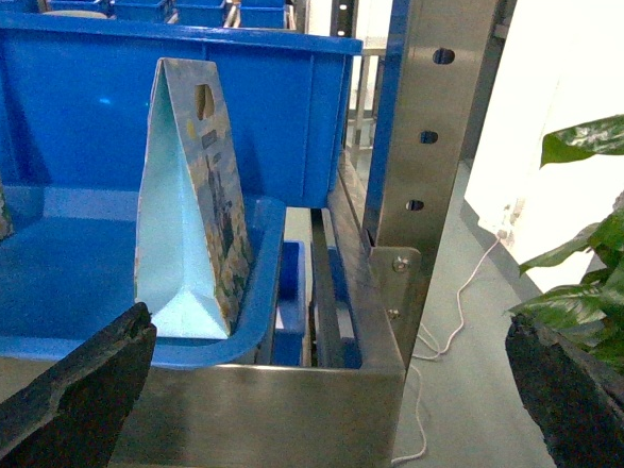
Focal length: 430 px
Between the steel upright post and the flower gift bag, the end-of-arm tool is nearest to the flower gift bag.
